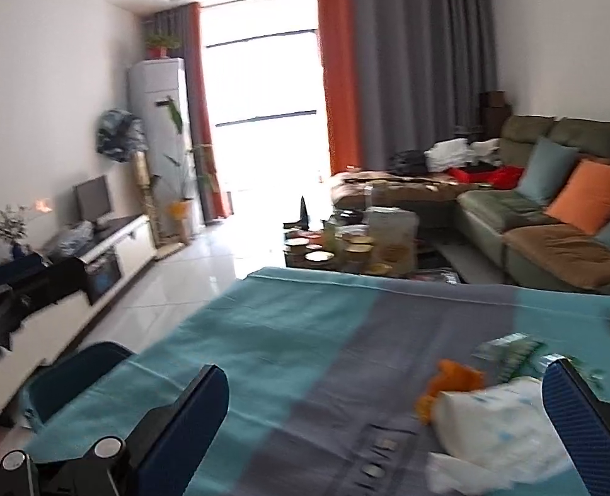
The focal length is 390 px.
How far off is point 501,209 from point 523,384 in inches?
73.10

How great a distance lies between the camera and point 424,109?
3.56m

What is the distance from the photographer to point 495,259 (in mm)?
1810

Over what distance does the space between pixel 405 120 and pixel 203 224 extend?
2.28 m

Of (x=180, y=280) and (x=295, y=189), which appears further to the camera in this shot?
(x=295, y=189)

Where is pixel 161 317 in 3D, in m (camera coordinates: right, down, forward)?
(-0.869, 0.399, 2.168)

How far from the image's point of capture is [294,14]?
350.3cm

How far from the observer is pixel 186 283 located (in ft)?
8.62

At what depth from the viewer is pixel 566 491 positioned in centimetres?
17.0

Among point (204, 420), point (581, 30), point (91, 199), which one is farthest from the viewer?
point (91, 199)

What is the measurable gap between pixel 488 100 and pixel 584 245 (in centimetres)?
247.2

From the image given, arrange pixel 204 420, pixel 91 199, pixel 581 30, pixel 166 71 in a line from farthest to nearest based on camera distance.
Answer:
pixel 166 71 → pixel 91 199 → pixel 581 30 → pixel 204 420

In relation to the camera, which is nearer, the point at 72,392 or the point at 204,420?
the point at 204,420

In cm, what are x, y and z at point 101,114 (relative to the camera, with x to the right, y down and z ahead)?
(-178.6, -111.6, 284.3)

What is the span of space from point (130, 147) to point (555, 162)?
3.18 metres

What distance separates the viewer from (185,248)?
11.110 ft

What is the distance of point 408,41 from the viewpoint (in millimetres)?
3358

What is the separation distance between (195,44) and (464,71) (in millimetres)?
2728

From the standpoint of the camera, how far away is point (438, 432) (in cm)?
23.7

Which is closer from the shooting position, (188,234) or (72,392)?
(72,392)

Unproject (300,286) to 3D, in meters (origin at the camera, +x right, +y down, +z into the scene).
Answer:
(-0.007, 0.051, 0.516)

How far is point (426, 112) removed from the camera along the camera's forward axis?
11.721ft

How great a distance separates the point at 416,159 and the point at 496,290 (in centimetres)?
279.5
